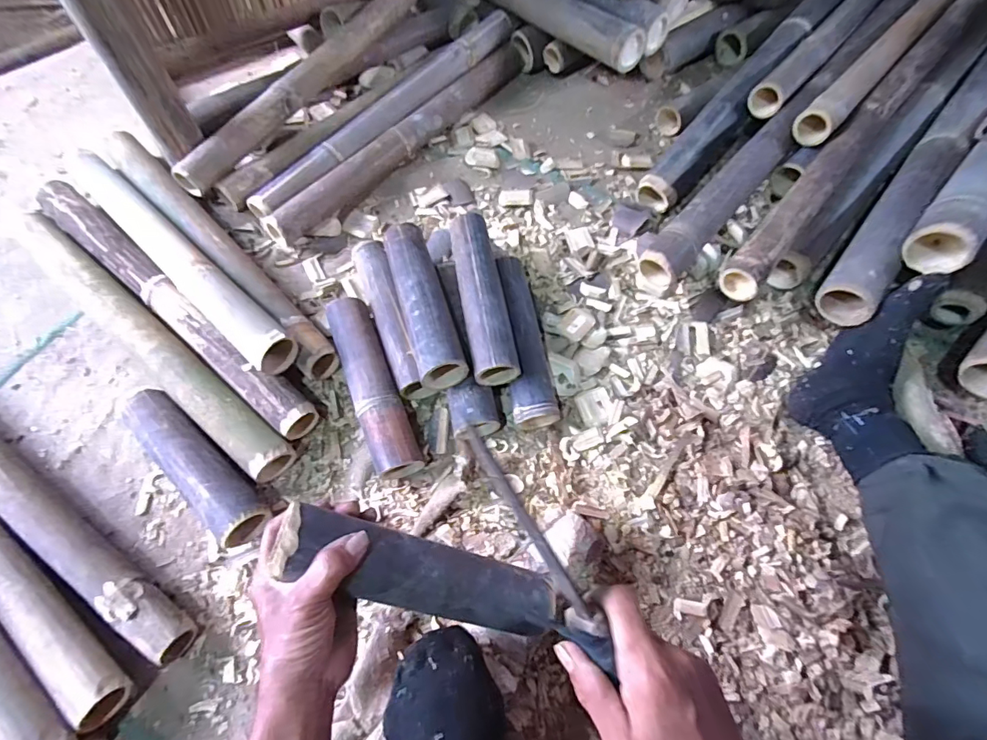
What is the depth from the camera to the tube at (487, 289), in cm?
66.4
